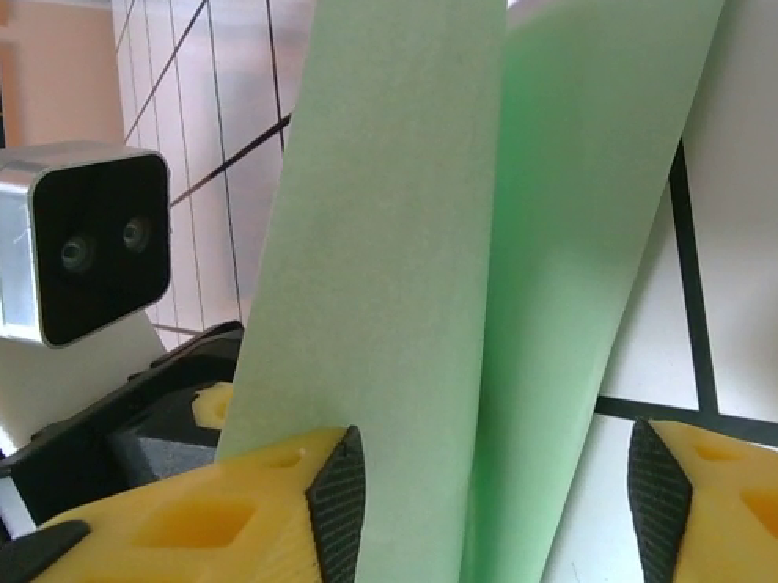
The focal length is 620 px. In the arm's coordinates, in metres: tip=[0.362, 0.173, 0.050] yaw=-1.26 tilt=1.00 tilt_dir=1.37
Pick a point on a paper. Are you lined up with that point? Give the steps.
Paper: at (366, 316)
Going straight down, the gripper lands at: (665, 404)
Error right in the picture ≈ -0.015 m
Error up in the picture ≈ 0.021 m
Picture right, in the arm's axes = (cos(yaw), sin(yaw)) = (cos(-1.26), sin(-1.26)) = (0.306, -0.952)
Picture up, in the arm's axes = (-sin(yaw), cos(yaw)) = (0.952, 0.306)
Move = error right * picture right + error up * picture up = -0.015 * (0.306, -0.952) + 0.021 * (0.952, 0.306) = (0.015, 0.021) m
New position = tip + move = (0.362, 0.173) + (0.015, 0.021) = (0.377, 0.194) m
Distance to move = sqrt(0.015^2 + 0.021^2) = 0.026 m
Lined up (within 0.02 m)? 0.026 >= 0.02, so no
